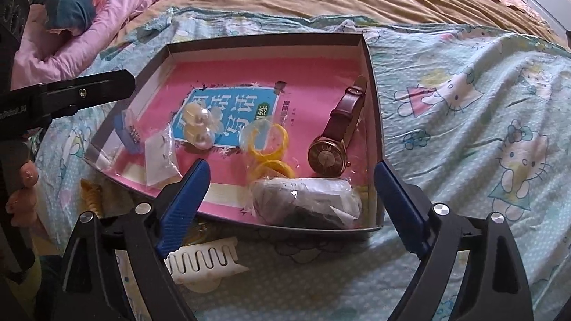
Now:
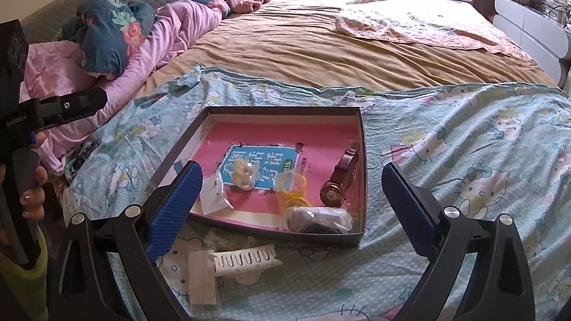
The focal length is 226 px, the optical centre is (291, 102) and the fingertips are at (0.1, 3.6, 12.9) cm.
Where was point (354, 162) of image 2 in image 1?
[358, 107]
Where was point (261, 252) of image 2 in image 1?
[215, 252]
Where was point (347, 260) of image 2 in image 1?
[350, 264]
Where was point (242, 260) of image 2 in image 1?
[185, 265]
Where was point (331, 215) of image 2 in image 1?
[326, 194]
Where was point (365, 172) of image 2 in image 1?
[378, 120]
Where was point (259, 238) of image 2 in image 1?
[216, 226]
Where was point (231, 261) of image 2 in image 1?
[170, 265]
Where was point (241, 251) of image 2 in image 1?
[186, 249]
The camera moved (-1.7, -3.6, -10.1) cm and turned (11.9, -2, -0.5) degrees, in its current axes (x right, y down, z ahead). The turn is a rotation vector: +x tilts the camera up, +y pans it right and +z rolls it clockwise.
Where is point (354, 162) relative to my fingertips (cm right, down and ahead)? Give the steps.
Match in image 1: (358, 107)
Lens distortion: too large to triangulate
Depth by eye ≈ 29.4 cm
Right of the camera ≈ 8.5 cm
Down from the camera ≈ 8.2 cm
Offset = (right, down, depth) − fingertips = (8.5, 8.2, 29.4) − (0.1, 3.6, 12.9) = (8.4, 4.6, 16.5) cm
Between the fingers? no
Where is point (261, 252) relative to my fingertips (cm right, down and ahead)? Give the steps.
Match in image 1: (215, 252)
Lens distortion: large, but it mostly cancels out here
With the camera's turn undone = (215, 252) rotated by (-11.9, 2, 0.5) degrees = (209, 328)
Shift in y = 328 − 252 = 76 px
Pixels from centre = 328 − 102 = 226 px
Depth = (focal length × move down − pixels from centre × move ahead) ÷ shift = (226 × (-3.6) − 226 × (-10.1)) ÷ 76 = (-813.6 − (-2282.6)) ÷ 76 = 1469 ÷ 76 = 19.3 cm
Right of the camera ≈ -3.1 cm
Down from the camera ≈ 15.3 cm
Offset = (right, down, depth) − fingertips = (-3.1, 15.3, 19.3) − (0.1, 3.6, 12.9) = (-3.2, 11.7, 6.4) cm
Between the fingers? no
